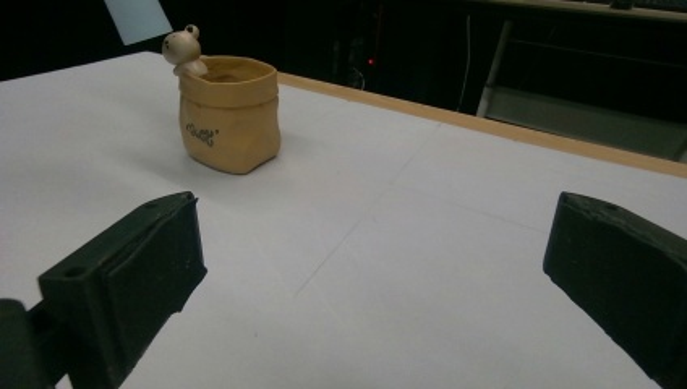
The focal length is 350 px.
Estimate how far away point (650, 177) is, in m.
0.313
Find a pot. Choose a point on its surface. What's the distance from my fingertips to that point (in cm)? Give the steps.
Where the fingertips would meet: pixel (370, 215), depth ≈ 11.2 cm
Pot: pixel (227, 111), depth ≈ 25.9 cm
Forward = object depth - fingertip depth = 25.9 - 11.2 = 14.7 cm
Right of the fingertips ≈ -9.4 cm
Down from the fingertips ≈ -6.8 cm
Straight-line distance = sqrt(forward^2 + right^2 + down^2) = sqrt(14.7^2 + (-9.4)^2 + (-6.8)^2) = 18.7 cm
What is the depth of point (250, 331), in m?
0.173
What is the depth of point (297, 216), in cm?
25.0
